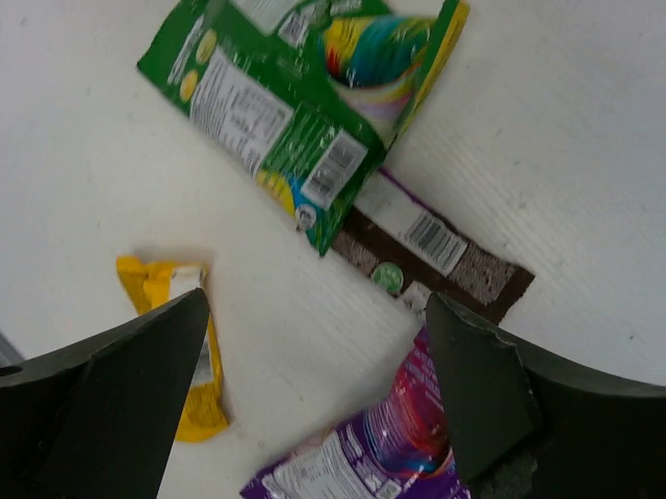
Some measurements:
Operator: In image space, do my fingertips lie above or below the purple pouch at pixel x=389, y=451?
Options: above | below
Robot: above
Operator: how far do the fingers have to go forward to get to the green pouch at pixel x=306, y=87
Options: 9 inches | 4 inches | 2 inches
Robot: 4 inches
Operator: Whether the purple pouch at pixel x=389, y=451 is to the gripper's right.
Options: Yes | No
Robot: Yes
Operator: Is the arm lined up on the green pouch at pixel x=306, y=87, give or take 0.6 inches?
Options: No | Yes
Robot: No
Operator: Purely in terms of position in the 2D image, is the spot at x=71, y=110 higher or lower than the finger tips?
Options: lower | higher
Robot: higher
